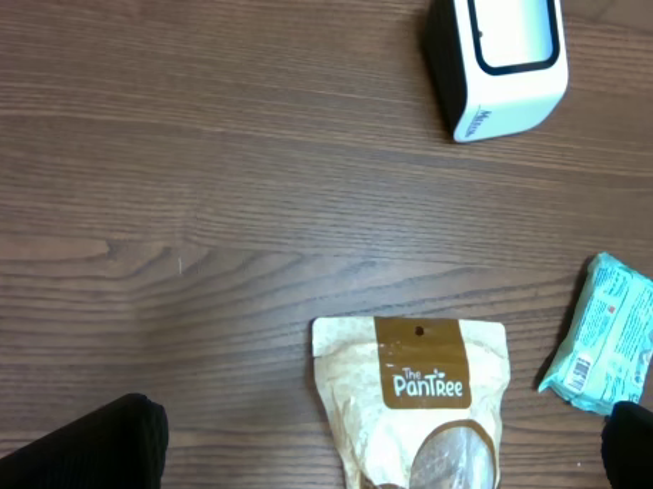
Is the white barcode scanner near column 495, row 47 located left or right of the gripper in the camera view?

right

What direction should the gripper shift laterally to get farther from the tan snack pouch near column 412, row 372?

left

To bring the white barcode scanner near column 495, row 47 over to the tan snack pouch near column 412, row 372, does the robot need to move it down or up in the image?

down

